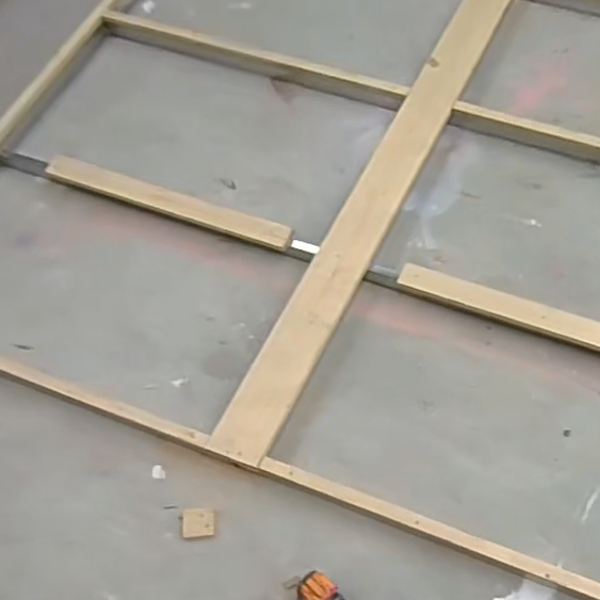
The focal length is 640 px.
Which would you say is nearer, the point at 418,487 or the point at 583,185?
the point at 418,487

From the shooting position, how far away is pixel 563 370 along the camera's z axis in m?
1.46

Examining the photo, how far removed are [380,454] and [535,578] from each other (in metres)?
0.46

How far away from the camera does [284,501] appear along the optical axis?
141.6 cm

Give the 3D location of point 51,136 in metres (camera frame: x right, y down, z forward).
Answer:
(-0.649, -0.409, 2.112)

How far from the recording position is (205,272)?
6.035ft

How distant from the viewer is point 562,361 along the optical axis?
4.824 feet

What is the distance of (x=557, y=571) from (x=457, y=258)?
0.90 meters

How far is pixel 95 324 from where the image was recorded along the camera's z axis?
6.014ft

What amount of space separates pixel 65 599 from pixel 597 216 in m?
1.57

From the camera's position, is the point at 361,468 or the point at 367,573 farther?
the point at 361,468

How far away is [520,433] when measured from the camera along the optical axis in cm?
142.2

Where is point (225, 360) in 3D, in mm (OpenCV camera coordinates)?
(-173, 168, 1699)

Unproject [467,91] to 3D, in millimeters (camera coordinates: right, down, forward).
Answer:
(486, -562, 1912)

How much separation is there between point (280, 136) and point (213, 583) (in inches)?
49.37

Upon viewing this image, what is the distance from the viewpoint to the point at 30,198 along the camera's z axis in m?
2.04

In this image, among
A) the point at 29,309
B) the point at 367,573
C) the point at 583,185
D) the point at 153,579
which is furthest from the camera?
the point at 29,309

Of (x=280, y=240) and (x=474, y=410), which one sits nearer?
(x=474, y=410)

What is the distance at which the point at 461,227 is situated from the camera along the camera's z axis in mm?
1803

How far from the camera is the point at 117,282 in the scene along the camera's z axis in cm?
189.5

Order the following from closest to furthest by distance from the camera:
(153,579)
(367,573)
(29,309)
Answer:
(367,573)
(153,579)
(29,309)

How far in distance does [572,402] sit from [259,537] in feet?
2.58

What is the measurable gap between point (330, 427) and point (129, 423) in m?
0.47
